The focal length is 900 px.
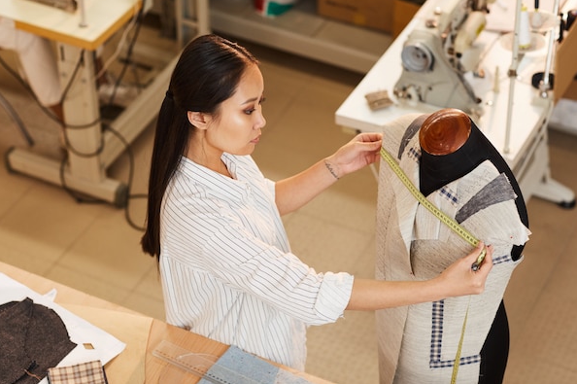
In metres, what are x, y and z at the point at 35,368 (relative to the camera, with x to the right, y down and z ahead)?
(-0.56, 0.39, 2.00)

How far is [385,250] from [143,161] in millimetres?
2053

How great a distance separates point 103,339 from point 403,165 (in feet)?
2.68

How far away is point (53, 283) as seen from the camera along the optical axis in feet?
7.29

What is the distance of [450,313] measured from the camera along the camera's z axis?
74.3 inches

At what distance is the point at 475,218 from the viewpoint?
66.5 inches

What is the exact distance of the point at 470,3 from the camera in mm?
2884

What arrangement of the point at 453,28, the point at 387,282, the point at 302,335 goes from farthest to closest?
the point at 453,28 > the point at 302,335 > the point at 387,282

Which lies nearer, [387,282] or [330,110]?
[387,282]

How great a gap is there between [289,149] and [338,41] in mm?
698

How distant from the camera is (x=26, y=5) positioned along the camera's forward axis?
10.7 ft

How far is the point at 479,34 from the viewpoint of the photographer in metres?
2.93

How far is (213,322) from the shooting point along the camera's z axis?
2.04m

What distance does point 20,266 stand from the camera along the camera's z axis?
3.40 meters

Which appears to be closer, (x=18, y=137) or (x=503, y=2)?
(x=503, y=2)

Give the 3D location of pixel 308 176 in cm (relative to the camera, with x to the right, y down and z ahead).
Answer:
(5, -4, 219)

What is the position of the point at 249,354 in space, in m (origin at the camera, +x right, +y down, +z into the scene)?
(-0.09, 0.37, 2.03)

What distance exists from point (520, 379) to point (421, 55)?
114 centimetres

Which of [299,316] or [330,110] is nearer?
[299,316]

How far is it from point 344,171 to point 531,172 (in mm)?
1607

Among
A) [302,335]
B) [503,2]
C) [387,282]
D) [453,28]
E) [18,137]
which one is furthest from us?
[18,137]

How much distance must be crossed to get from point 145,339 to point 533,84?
5.15 feet

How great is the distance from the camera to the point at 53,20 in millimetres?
3198
